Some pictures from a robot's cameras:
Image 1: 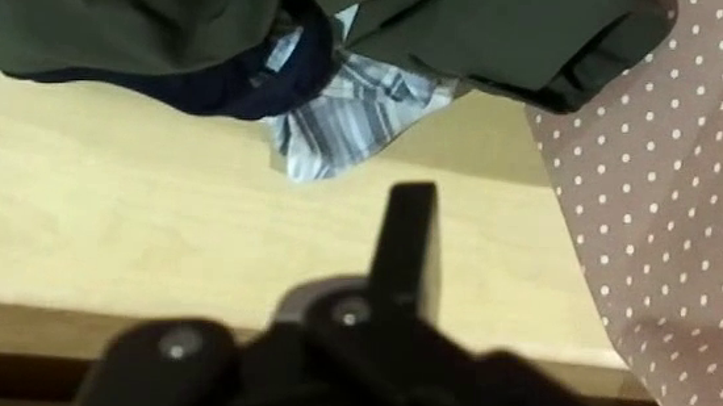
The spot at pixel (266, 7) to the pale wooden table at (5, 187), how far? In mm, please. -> The distance of the spot at pixel (266, 7) from the pale wooden table at (5, 187) is about 232 millimeters.
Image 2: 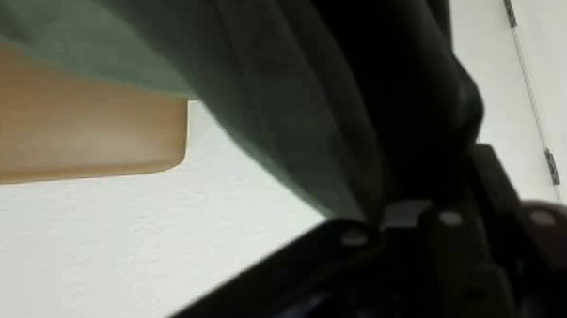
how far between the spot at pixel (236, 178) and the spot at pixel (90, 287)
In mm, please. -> A string stretched from the spot at pixel (236, 178) to the spot at pixel (90, 287) would measure 419 millimeters.
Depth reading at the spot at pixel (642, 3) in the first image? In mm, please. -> The z-distance from the camera to the spot at pixel (642, 3) in the first image is 460 millimeters.
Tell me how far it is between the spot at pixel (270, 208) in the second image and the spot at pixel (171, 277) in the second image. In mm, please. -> A string stretched from the spot at pixel (270, 208) in the second image to the spot at pixel (171, 277) in the second image would measure 302 millimeters.
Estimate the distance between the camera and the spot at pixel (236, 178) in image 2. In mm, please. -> The range from the camera to the spot at pixel (236, 178) in image 2 is 1698 millimeters.
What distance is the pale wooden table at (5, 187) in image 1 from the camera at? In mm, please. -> Seen from the camera, the pale wooden table at (5, 187) in image 1 lies at a depth of 652 millimeters.
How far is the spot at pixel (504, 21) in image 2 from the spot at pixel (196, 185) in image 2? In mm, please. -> A string stretched from the spot at pixel (504, 21) in image 2 to the spot at pixel (196, 185) in image 2 would measure 1477 millimeters.
